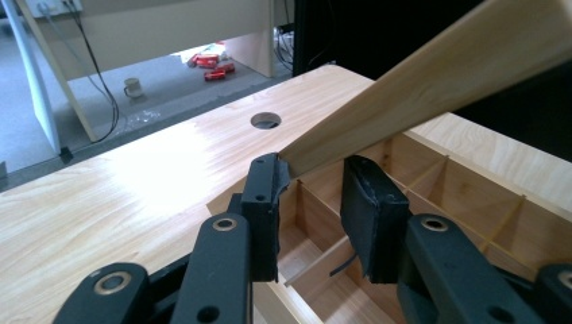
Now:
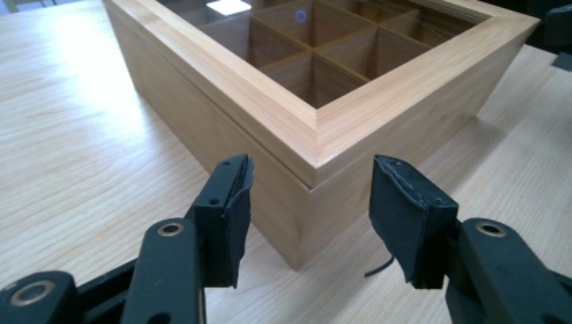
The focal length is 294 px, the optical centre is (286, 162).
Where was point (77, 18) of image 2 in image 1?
[153, 159]
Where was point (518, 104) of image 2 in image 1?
out of view
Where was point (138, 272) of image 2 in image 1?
on the gripper
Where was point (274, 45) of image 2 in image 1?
hidden
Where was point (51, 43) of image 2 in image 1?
[137, 199]
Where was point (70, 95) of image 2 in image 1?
hidden
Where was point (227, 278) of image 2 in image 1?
on the gripper
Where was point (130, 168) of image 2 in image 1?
out of view
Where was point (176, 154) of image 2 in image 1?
out of view
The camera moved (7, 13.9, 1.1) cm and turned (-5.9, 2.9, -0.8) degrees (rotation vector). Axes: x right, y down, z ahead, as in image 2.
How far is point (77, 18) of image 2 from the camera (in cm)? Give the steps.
In image 1: (153, 159)
Lens distortion: small
With the camera's turn undone = (153, 159) rotated by (5.9, -2.9, 0.8) degrees = (134, 126)
Shift in y = 126 − 18 = 108 px
Pixels from centre = 126 − 162 = -36 px
Depth = (focal length × move down − pixels from centre × move ahead) / shift = (294 × 13.9 − (-36) × 1.1) / 108 = (4086.6 − (-39.6)) / 108 = 4126.2 / 108 = 38.2 cm
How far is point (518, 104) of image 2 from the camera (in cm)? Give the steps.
In image 1: out of view, so can't triangulate
Estimated depth ≈ 28.9 cm
